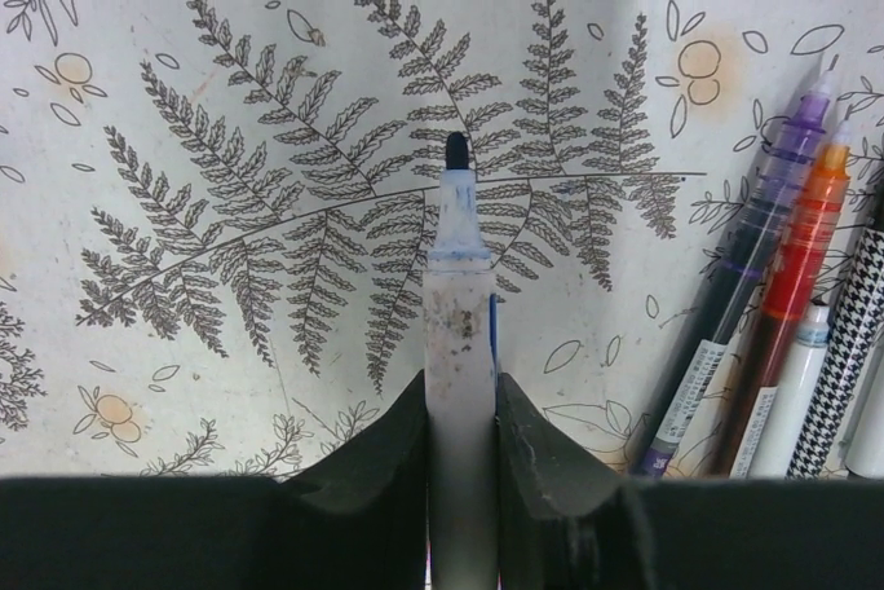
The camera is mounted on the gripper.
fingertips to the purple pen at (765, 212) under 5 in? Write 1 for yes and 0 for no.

1

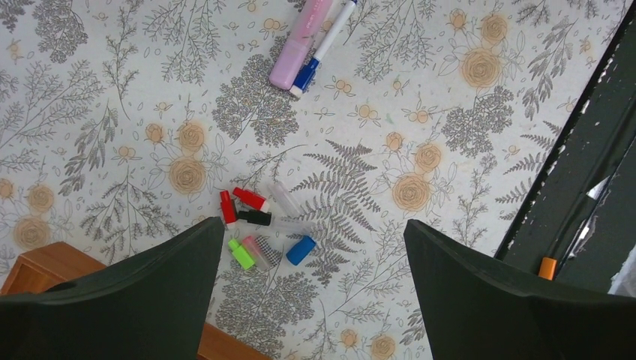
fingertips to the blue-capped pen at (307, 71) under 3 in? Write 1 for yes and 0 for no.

0

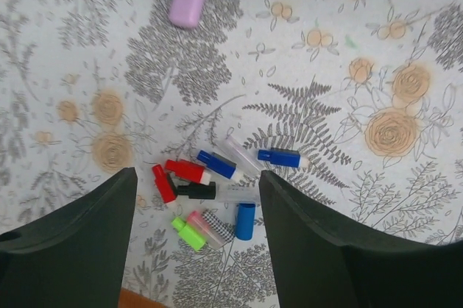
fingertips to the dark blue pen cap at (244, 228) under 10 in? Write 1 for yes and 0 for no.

1

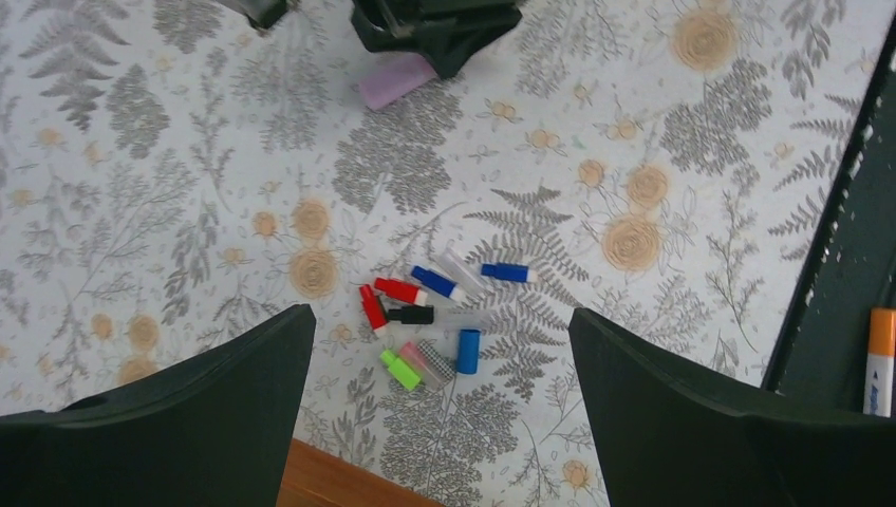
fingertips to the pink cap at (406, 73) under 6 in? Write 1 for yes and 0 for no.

0

